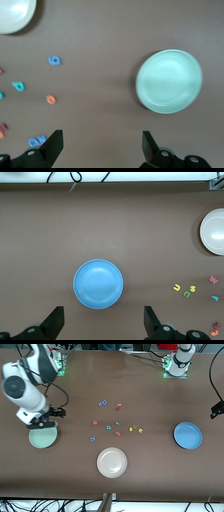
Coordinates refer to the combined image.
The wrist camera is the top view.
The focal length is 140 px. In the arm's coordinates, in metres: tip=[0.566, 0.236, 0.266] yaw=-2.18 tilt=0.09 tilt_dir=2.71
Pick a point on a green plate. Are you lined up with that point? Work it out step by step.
Green plate: pixel (169, 81)
Where the gripper would land: (107, 85)
Offset right in the picture ~ 0.196 m
Offset up in the picture ~ 0.012 m
Picture right, in the arm's axes = (cos(yaw), sin(yaw)) = (cos(-2.18), sin(-2.18)) = (-0.572, -0.820)
Picture up, in the arm's axes = (-sin(yaw), cos(yaw)) = (0.820, -0.572)
Move = offset right * picture right + offset up * picture up = 0.196 * (-0.572, -0.820) + 0.012 * (0.820, -0.572) = (-0.102, -0.168) m
Target = tip + move = (0.566, 0.236) + (-0.102, -0.168) = (0.464, 0.068) m
Distance to move = sqrt((-0.102)**2 + (-0.168)**2) = 0.197 m
Lined up (within 0.02 m)? 0.197 >= 0.02, so no
